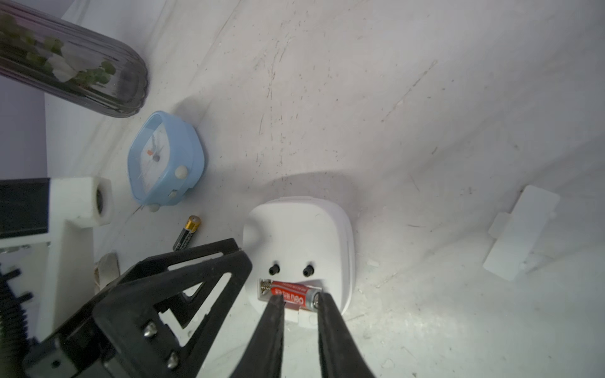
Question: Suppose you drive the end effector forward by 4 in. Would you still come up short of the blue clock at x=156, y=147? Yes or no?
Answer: Yes

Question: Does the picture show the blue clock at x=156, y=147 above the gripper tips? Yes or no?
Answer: Yes

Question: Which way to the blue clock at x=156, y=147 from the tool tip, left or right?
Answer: left

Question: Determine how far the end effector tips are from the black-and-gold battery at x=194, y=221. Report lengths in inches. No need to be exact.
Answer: 8

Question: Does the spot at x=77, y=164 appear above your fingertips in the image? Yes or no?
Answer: Yes

